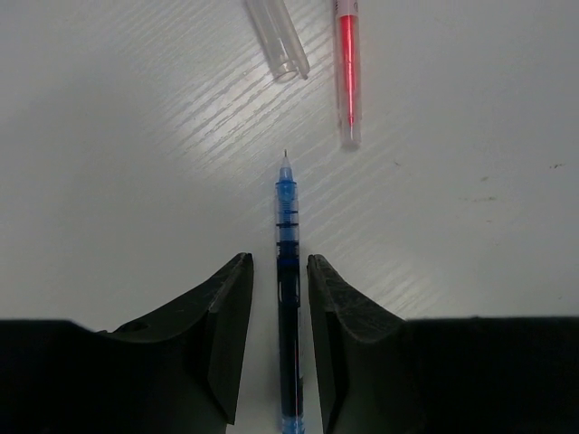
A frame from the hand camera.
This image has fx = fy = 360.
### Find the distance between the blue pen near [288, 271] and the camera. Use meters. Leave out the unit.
0.149

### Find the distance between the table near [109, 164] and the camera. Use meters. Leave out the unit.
0.150

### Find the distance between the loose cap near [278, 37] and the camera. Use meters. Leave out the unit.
0.154

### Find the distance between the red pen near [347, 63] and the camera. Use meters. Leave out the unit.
0.152

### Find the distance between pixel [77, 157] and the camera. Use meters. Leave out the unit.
0.149

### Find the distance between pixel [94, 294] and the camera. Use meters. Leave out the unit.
0.149

